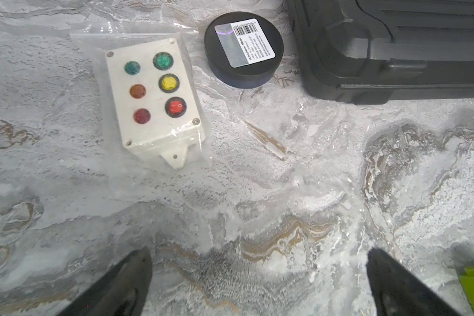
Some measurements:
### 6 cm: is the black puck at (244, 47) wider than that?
yes

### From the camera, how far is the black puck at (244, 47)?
about 236 mm

